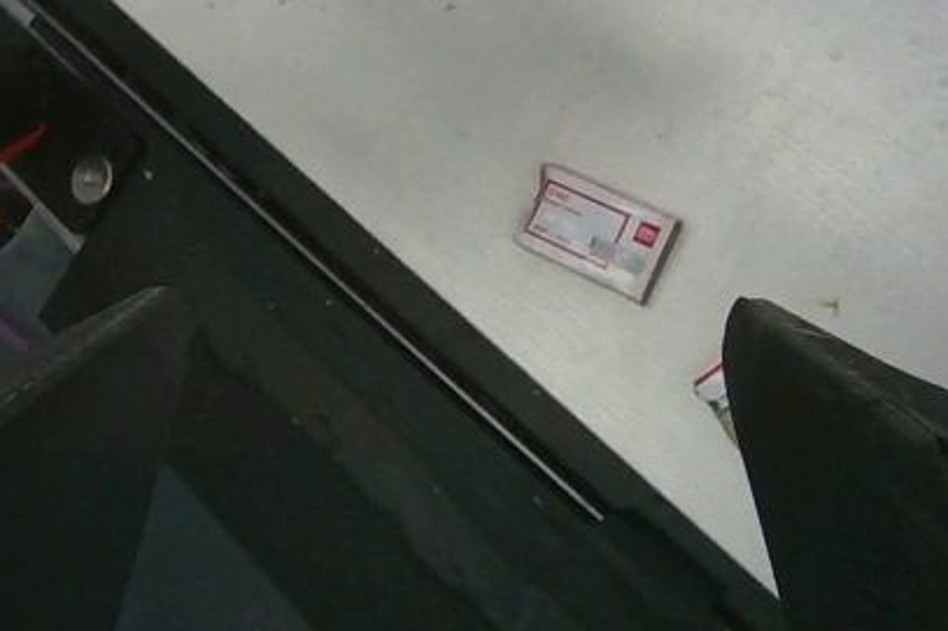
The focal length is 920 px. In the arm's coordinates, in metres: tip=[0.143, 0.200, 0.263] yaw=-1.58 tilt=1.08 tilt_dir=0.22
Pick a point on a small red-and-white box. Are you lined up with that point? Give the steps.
Small red-and-white box: pixel (599, 231)
Spot straight below the gripper: (709, 333)
Offset right in the picture ~ -0.044 m
Offset up in the picture ~ 0.045 m
Picture right, in the arm's axes = (cos(yaw), sin(yaw)) = (cos(-1.58), sin(-1.58)) = (-0.009, -1.000)
Picture up, in the arm's axes = (-sin(yaw), cos(yaw)) = (1.000, -0.009)
Move = offset right * picture right + offset up * picture up = -0.044 * (-0.009, -1.000) + 0.045 * (1.000, -0.009) = (0.045, 0.044) m
Goal = tip + move = (0.143, 0.200) + (0.045, 0.044) = (0.188, 0.244) m
Length of the move = sqrt(0.045**2 + 0.044**2) = 0.063 m
Lined up (within 0.02 m)? 0.063 >= 0.02, so no
